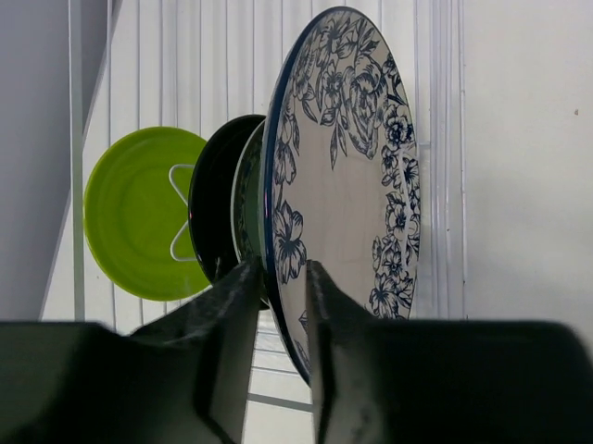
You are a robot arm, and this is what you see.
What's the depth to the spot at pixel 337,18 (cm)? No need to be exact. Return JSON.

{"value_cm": 18}

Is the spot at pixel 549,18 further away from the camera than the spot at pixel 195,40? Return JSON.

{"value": false}

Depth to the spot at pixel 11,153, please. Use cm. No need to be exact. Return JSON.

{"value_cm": 43}

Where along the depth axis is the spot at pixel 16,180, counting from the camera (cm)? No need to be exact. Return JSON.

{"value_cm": 45}

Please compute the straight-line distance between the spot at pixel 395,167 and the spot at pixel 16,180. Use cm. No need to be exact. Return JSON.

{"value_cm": 46}

